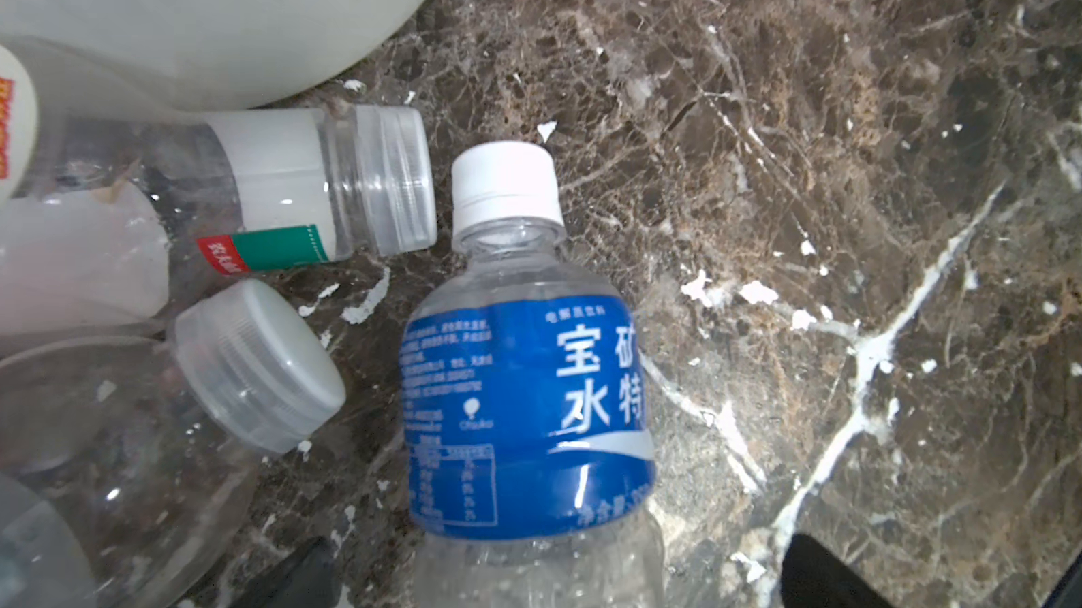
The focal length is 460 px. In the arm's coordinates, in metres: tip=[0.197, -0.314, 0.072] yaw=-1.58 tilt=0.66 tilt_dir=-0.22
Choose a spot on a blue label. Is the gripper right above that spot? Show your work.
Blue label: pixel (528, 413)
Spot straight below the gripper: (546, 556)
Gap right in the picture ≈ -0.005 m
Gap up in the picture ≈ 0.028 m
Picture right, in the arm's axes = (cos(yaw), sin(yaw)) = (cos(-1.58), sin(-1.58)) = (-0.009, -1.000)
Picture up, in the arm's axes = (-sin(yaw), cos(yaw)) = (1.000, -0.009)
Move = gap right × picture right + gap up × picture up = -0.005 × (-0.009, -1.000) + 0.028 × (1.000, -0.009) = (0.028, 0.005) m
New position = tip + move = (0.197, -0.314) + (0.028, 0.005) = (0.225, -0.309) m
Length of the move = √(0.028² + 0.005²) = 0.028 m
Lined up (within 0.02 m)? 0.028 ≥ 0.02, so no
